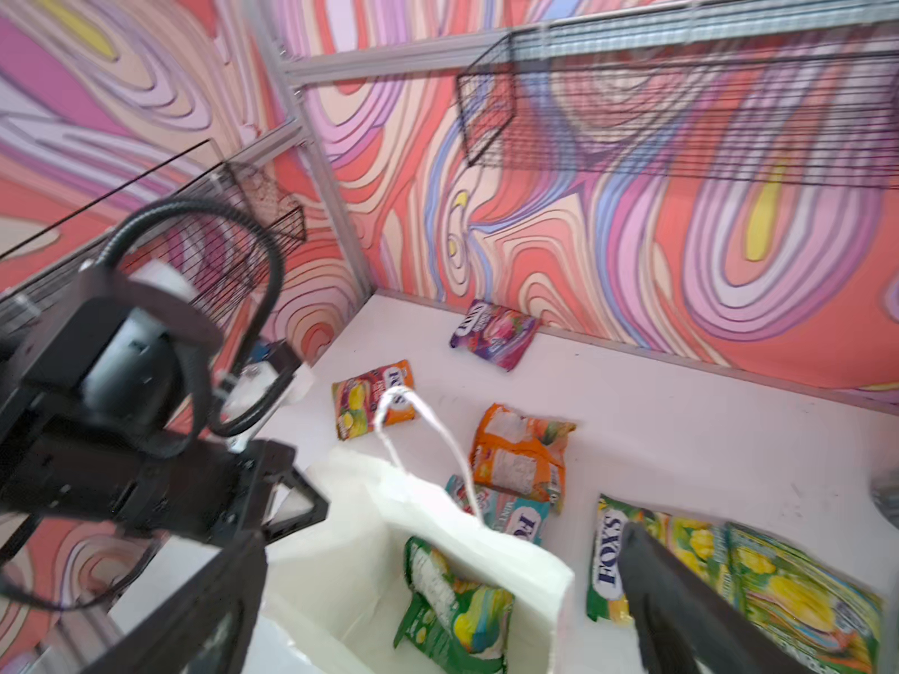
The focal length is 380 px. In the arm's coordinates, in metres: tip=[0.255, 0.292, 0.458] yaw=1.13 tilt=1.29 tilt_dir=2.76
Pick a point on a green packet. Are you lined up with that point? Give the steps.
Green packet: at (455, 619)
Going straight down, the gripper lands: below the image
Error right in the image: about -0.054 m
Error up in the image: about 0.062 m
Image right, in the arm's axes = (cos(yaw), sin(yaw)) = (cos(1.13), sin(1.13)) = (0.427, 0.904)
Image up, in the arm's axes = (-sin(yaw), cos(yaw)) = (-0.904, 0.427)
Move = error right * image right + error up * image up = -0.054 * (0.427, 0.904) + 0.062 * (-0.904, 0.427) = (-0.079, -0.022) m
Goal = tip + move = (0.255, 0.292) + (-0.079, -0.022) = (0.176, 0.270) m
Length of the move = sqrt((-0.079)^2 + (-0.022)^2) = 0.082 m
Lined up (within 0.02 m)? 0.082 >= 0.02, so no
